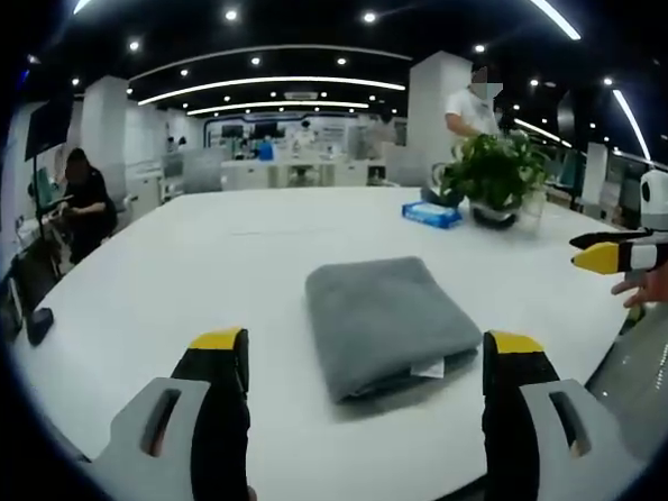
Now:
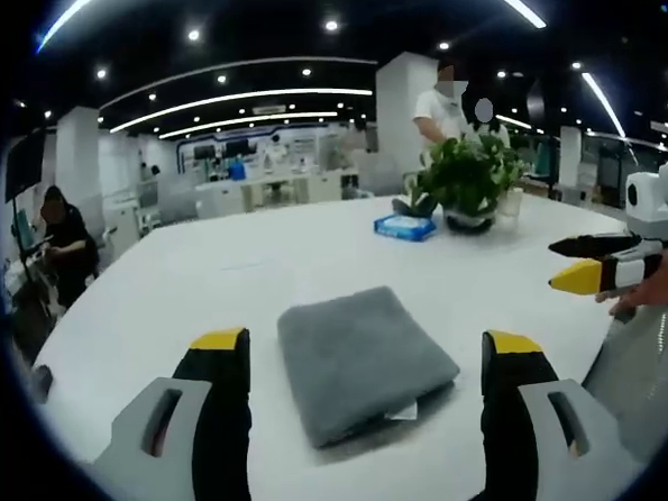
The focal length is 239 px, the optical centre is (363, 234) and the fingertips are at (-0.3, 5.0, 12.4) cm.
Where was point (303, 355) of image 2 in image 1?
[331, 309]
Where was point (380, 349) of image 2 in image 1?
[407, 310]
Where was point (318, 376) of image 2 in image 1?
[344, 330]
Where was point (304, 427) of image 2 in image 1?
[326, 381]
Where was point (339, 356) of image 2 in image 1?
[367, 313]
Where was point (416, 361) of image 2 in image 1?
[443, 324]
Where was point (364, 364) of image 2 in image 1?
[392, 322]
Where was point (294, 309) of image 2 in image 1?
[324, 268]
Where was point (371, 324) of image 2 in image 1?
[399, 287]
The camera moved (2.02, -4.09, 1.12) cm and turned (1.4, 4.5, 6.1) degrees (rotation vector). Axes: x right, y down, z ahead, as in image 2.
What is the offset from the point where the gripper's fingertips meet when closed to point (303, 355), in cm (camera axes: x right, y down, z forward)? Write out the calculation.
Same point in image 1: (331, 309)
Lens distortion: too large to triangulate
Depth ≈ 23.0 cm
Right of the camera ≈ -6.5 cm
Down from the camera ≈ 13.1 cm
From the fingertips = (right, down, depth) - fingertips = (-6.5, 13.1, 23.0) - (-0.3, 5.0, 12.4) = (-6.2, 8.1, 10.6) cm
If I closed now, would that point be between the fingertips? no
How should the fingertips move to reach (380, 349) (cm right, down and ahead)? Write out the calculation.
Same point in image 1: (407, 310)
Lens distortion: too large to triangulate
Depth ≈ 24.1 cm
Right of the camera ≈ 1.9 cm
Down from the camera ≈ 12.7 cm
From the fingertips = (right, down, depth) - fingertips = (1.9, 12.7, 24.1) - (-0.3, 5.0, 12.4) = (2.2, 7.7, 11.7) cm
If I closed now, would that point be between the fingertips? no
